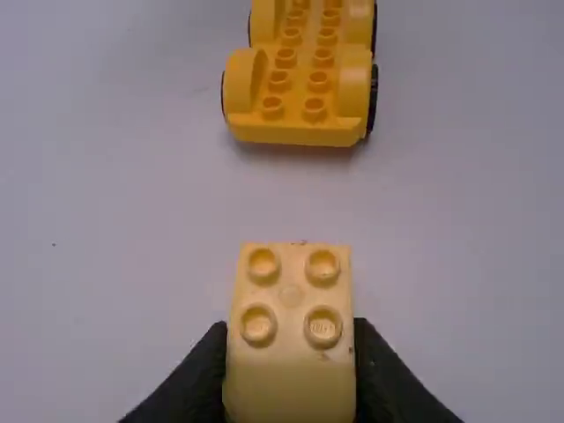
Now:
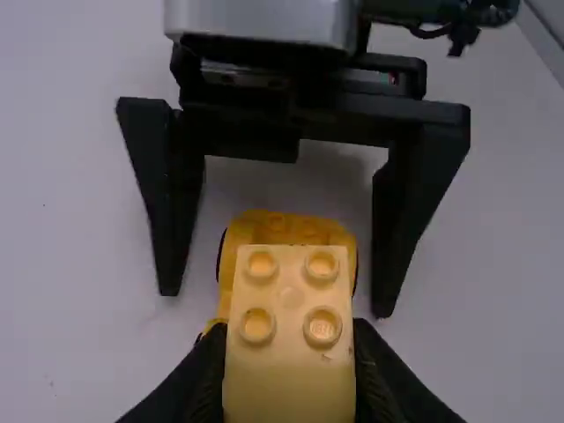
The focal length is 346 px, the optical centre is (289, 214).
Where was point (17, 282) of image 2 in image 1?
[103, 73]
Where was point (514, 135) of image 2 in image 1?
out of view
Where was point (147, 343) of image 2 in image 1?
[199, 106]
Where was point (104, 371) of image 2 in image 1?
[163, 121]
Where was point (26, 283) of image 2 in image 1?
[110, 74]
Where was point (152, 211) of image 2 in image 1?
moved
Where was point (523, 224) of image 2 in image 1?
out of view
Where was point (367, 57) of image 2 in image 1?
moved
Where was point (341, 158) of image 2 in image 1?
out of view
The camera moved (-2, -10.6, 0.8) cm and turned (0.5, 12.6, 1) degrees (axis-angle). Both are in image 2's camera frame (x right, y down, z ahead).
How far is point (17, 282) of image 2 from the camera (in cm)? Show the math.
In image 1: (103, 73)
Lens distortion: small
With the camera's turn undone = (103, 73) rotated by (-0.5, -12.6, -1) degrees = (-12, 58)
Disparity in y = 58 - 282 = -224 px
Pixels from centre = 58 - 214 = -156 px
Depth = (focal length · move down - pixels from centre · move ahead) / disparity = (346 · (-10.6) - (-156) · 0.8) / (-224) = (-3667.6 - (-124.8)) / (-224) = -3542.8 / (-224) = 15.8 cm
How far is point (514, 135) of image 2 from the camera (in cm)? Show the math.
In image 1: out of view, so can't triangulate
Estimated depth ≈ 24.9 cm
